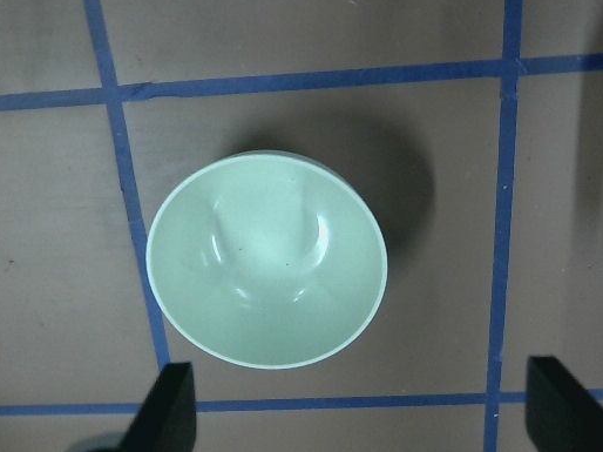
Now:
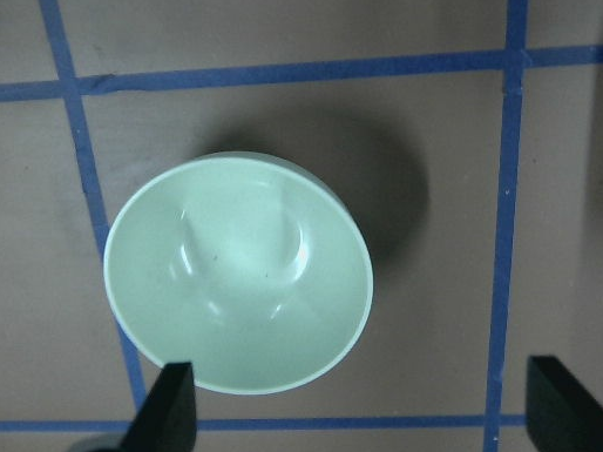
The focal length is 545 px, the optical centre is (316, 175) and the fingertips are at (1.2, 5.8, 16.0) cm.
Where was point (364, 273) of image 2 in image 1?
[379, 260]
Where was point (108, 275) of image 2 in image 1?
[149, 263]
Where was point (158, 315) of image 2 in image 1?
[192, 299]
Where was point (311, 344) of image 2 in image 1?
[329, 325]
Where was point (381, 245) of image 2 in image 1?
[392, 237]
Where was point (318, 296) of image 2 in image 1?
[335, 282]
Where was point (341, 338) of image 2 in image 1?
[357, 319]
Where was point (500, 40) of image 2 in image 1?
[497, 51]
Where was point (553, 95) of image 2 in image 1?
[544, 100]
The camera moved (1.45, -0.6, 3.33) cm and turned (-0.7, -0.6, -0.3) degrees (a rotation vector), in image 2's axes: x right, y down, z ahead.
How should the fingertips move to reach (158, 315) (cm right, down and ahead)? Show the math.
Same point in image 1: (192, 299)
Lens distortion: small
Corrected for the turn = (192, 299) rotated by (0.7, 0.6, 0.3) degrees = (198, 291)
Shift in x = 198 - 158 = 40 px
Pixels from centre = 198 - 316 = -118 px
Depth = (focal length * move right - pixels from centre * move ahead) / shift = (545 * 1.45 - (-118) * 3.33) / 40 = (790.25 - (-392.94)) / 40 = 1183.19 / 40 = 29.6 cm
Right of the camera = (x - centre x) * depth / focal length = (158 - 316) * 29.6 / 545 = -8.6 cm
Down from the camera = (y - centre y) * depth / focal length = (315 - 175) * 29.6 / 545 = 7.6 cm
Offset = (right, down, depth) - fingertips = (-8.6, 7.6, 29.6) - (1.2, 5.8, 16.0) = (-9.8, 1.8, 13.6) cm
Is that point where the fingertips would close? no
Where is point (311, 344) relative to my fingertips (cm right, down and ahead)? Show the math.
Same point in image 1: (329, 325)
Lens distortion: small
Corrected for the turn = (329, 325) rotated by (0.7, 0.6, 0.3) degrees = (334, 318)
Shift in y = 318 - 344 = -26 px
Pixels from centre = 318 - 175 = 143 px
Depth = (focal length * move down - pixels from centre * move ahead) / shift = (545 * (-0.6) - 143 * 3.33) / (-26) = (-327 - 476.19) / (-26) = -803.19 / (-26) = 30.9 cm
Right of the camera = (x - centre x) * depth / focal length = (311 - 316) * 30.9 / 545 = -0.3 cm
Down from the camera = (y - centre y) * depth / focal length = (344 - 175) * 30.9 / 545 = 9.6 cm
Offset = (right, down, depth) - fingertips = (-0.3, 9.6, 30.9) - (1.2, 5.8, 16.0) = (-1.5, 3.8, 14.9) cm
Is that point where the fingertips would close? no
